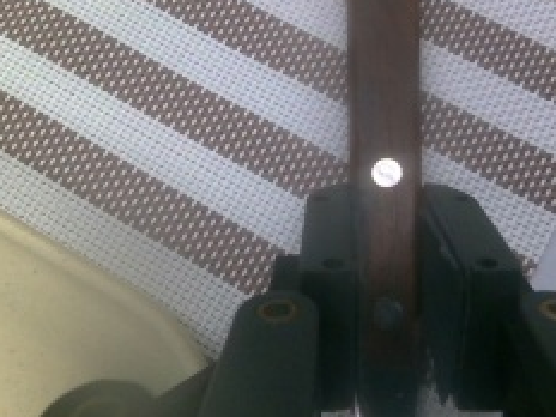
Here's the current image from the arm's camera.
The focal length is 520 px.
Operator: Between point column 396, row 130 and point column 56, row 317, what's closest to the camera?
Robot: point column 396, row 130
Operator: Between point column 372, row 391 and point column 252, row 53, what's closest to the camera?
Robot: point column 372, row 391
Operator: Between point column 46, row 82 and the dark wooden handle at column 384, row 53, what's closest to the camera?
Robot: dark wooden handle at column 384, row 53
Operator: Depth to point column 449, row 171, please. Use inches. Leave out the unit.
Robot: 4.2
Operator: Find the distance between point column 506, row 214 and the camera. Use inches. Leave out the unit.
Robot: 4.1
